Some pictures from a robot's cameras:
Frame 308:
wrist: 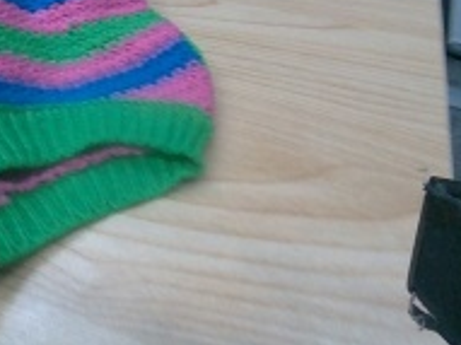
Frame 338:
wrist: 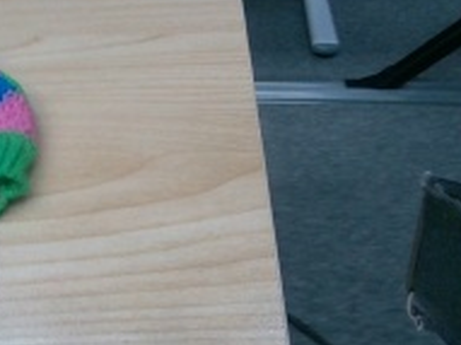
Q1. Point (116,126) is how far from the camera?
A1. 21.0 centimetres.

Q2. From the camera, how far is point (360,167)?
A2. 109.4 centimetres.

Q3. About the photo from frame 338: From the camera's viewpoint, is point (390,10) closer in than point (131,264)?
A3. No.

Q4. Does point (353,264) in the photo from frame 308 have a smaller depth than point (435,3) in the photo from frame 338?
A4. Yes.

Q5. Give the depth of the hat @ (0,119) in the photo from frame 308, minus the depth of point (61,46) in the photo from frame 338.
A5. -10.4 centimetres.

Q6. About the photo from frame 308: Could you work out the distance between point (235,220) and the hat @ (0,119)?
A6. 8.1 centimetres.

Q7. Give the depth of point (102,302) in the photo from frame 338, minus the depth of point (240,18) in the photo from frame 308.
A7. -11.0 centimetres.

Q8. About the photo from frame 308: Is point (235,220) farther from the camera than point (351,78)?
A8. No.

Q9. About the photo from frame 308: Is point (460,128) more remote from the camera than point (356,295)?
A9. Yes.

